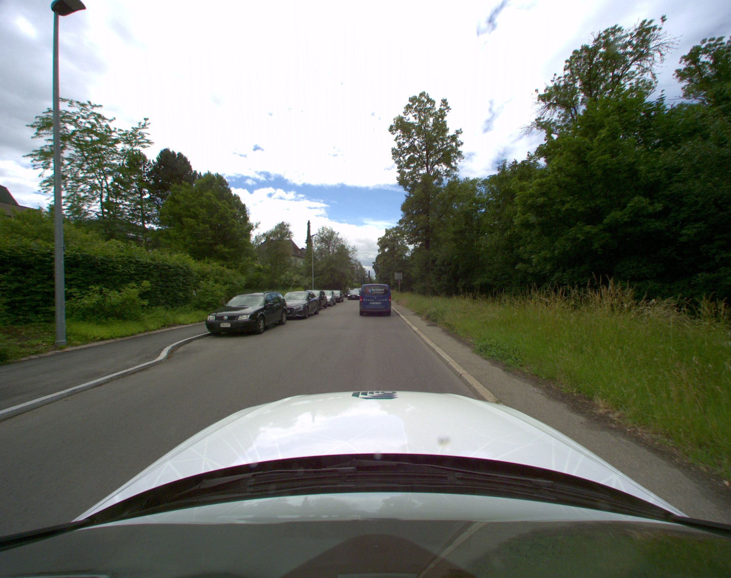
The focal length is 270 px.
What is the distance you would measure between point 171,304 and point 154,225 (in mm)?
22374

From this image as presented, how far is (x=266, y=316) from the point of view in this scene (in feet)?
33.3

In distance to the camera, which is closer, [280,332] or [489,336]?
[489,336]

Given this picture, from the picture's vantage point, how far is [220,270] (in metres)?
14.6

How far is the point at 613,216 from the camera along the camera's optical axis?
9.51m

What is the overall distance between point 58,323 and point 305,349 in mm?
6780

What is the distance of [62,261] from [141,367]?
5.52m

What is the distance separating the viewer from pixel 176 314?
10.9 meters

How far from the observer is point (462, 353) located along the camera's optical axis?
242 inches

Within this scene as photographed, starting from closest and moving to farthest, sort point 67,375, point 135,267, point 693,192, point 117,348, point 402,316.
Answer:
point 67,375 < point 117,348 < point 693,192 < point 135,267 < point 402,316

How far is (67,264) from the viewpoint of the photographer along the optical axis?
7.88 meters

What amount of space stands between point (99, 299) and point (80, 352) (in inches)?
95.2

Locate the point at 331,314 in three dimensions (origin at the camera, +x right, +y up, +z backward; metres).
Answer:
(-2.41, -1.66, -16.73)

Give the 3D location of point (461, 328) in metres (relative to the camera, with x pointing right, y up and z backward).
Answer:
(3.06, -1.37, -9.25)

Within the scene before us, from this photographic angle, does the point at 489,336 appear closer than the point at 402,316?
Yes

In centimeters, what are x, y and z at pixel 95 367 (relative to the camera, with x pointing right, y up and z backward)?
(-520, -150, -517)

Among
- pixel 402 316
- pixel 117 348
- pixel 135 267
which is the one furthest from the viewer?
pixel 402 316

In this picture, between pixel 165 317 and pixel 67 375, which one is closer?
pixel 67 375

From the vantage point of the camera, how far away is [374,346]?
7.28 meters

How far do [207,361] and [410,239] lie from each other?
24.1 m

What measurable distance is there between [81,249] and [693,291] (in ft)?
63.0

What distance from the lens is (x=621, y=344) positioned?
442 centimetres

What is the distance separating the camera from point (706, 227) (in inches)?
328
